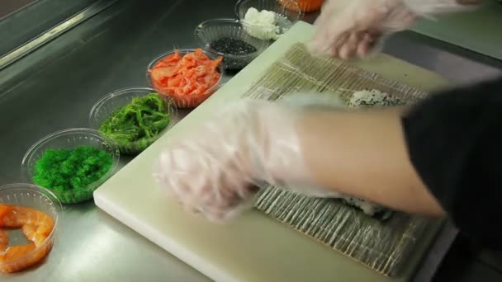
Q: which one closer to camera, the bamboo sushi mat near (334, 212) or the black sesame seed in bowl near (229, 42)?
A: Looks like the bamboo sushi mat.
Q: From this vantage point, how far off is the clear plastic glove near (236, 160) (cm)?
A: About 78.0 cm.
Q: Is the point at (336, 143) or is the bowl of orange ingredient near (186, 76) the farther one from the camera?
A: Probably the bowl of orange ingredient near (186, 76).
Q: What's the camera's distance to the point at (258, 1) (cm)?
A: The point at (258, 1) sits about 130.9 cm away.
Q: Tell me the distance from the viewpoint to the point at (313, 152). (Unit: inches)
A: 28.1 in, roughly.
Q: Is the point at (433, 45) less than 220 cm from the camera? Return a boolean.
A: True
